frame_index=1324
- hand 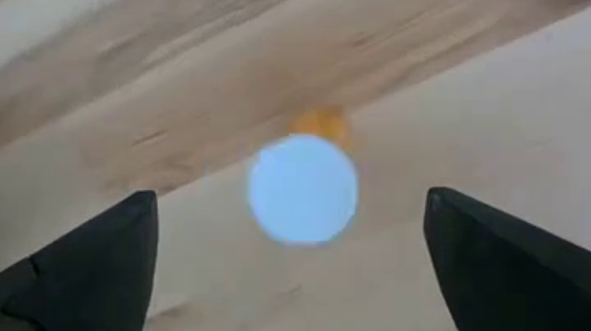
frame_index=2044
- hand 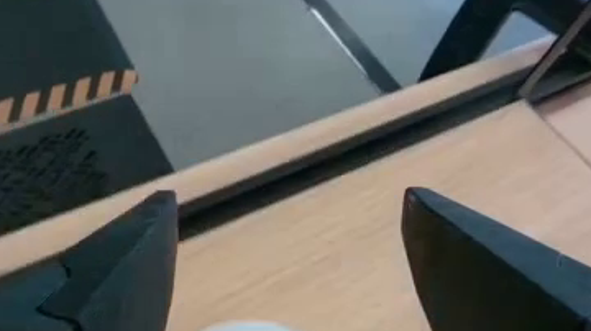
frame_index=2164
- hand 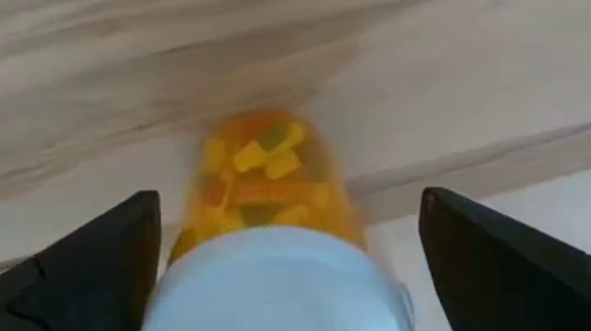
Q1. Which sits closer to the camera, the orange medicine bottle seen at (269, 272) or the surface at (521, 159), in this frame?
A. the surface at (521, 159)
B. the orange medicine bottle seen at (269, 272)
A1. B

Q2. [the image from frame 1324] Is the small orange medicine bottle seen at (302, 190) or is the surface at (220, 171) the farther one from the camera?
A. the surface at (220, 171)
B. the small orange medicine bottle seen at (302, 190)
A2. A

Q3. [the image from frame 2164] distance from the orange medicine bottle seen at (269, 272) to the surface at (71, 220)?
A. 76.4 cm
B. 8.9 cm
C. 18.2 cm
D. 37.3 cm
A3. B

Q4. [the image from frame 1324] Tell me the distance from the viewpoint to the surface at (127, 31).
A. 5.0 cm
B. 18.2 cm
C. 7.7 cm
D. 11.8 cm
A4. B

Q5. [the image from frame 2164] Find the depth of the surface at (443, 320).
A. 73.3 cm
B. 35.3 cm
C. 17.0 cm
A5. C

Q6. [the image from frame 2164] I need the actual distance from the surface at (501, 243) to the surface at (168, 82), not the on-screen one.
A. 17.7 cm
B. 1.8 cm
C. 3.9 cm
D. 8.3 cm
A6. D

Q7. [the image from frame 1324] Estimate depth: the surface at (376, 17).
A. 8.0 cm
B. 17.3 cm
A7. B

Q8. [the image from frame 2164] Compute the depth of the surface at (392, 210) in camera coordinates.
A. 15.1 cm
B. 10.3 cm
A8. A

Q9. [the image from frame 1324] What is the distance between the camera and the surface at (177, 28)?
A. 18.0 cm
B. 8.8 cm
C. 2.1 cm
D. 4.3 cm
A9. A

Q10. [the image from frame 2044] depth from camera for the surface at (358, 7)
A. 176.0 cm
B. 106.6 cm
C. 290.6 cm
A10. A

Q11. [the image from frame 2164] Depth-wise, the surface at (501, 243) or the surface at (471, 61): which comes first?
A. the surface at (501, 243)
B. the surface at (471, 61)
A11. A

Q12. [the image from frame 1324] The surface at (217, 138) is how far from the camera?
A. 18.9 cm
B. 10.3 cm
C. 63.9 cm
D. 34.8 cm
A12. A

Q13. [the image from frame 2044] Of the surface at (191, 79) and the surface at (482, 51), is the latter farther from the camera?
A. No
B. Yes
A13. A

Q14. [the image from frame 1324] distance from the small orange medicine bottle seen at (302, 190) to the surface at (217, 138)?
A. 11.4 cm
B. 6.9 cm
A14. B

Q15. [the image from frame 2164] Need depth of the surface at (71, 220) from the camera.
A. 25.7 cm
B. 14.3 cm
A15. B

